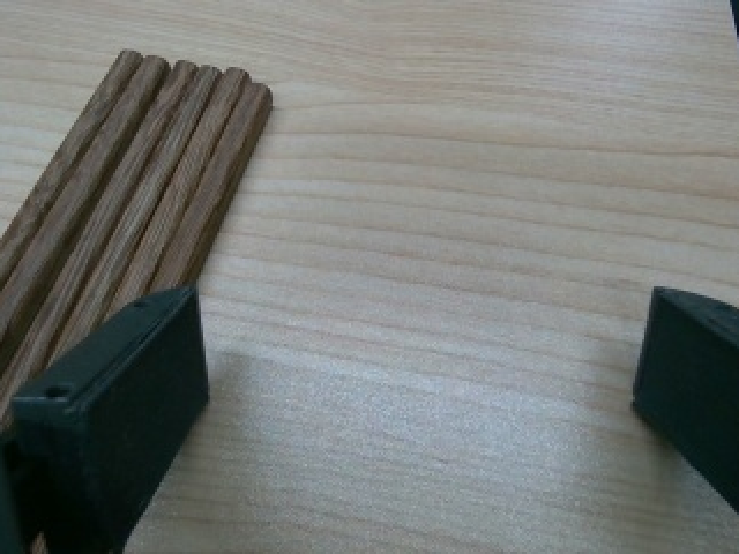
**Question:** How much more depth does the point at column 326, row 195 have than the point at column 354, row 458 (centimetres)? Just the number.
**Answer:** 3

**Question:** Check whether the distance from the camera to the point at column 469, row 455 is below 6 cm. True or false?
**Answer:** false

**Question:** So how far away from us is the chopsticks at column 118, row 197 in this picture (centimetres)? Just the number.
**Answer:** 12

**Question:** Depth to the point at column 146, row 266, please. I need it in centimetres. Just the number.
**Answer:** 11

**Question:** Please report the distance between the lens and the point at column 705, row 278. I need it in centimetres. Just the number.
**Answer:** 11

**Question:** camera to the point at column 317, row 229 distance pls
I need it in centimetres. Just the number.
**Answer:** 12

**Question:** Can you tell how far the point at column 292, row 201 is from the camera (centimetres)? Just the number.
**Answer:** 12

